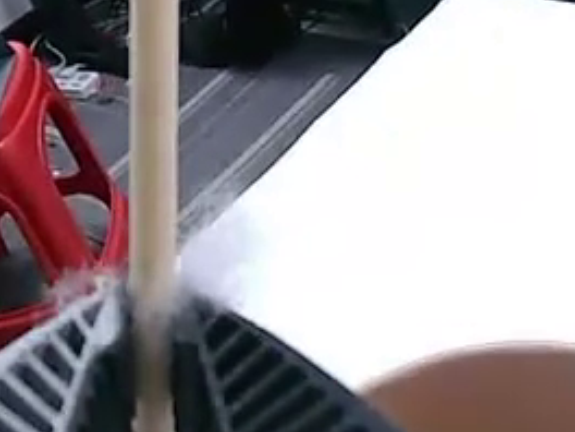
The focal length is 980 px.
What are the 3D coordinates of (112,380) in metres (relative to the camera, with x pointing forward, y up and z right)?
(0.115, -0.019, -0.020)

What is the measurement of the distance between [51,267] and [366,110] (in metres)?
0.864

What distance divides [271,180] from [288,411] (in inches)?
16.26

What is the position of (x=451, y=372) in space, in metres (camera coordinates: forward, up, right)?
(0.179, -0.027, 0.028)

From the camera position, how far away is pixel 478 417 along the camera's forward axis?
185 mm

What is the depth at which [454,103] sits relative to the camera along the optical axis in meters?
0.525

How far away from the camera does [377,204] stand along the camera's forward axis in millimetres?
482

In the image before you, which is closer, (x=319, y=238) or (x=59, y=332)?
(x=59, y=332)

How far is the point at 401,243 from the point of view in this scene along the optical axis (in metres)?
0.459

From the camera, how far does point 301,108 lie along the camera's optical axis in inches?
69.56

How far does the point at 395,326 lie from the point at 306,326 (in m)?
0.039

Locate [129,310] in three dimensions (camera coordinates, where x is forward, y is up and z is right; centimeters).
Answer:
(12.4, -1.2, -2.0)

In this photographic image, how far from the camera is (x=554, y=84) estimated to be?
0.517 metres

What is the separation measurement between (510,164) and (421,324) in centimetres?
10.4

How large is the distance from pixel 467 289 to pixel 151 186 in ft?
1.059

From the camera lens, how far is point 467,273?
436 mm

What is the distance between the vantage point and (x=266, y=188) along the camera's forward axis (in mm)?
511

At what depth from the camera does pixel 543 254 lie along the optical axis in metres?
0.434
